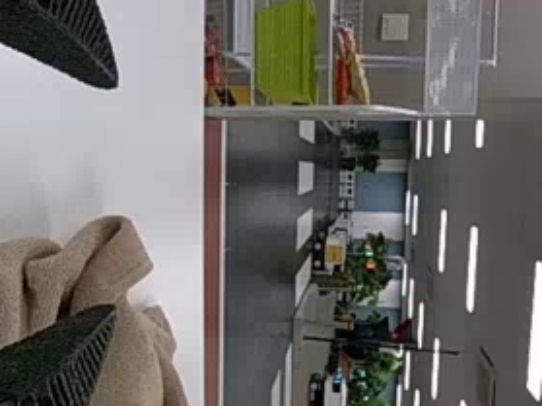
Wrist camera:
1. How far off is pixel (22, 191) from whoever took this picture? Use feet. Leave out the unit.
1.0
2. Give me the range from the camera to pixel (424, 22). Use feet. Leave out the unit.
6.5
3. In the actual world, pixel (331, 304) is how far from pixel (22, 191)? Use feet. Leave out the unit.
30.9
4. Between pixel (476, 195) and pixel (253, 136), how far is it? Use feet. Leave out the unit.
12.6
